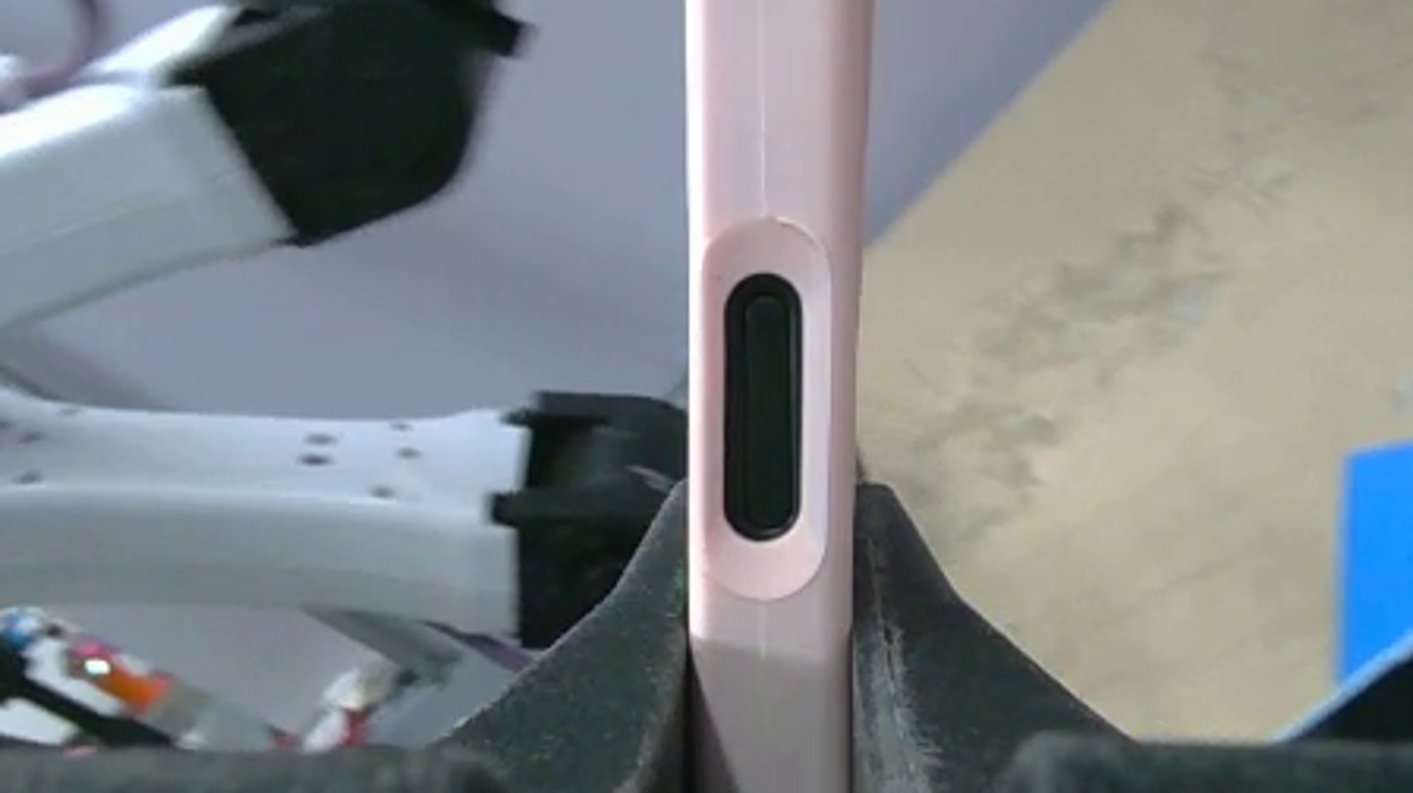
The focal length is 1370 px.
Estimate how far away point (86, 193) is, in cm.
35.8
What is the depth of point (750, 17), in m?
0.094
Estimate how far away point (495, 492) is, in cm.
44.0
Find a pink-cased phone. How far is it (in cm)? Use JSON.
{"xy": [800, 180], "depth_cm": 9.5}
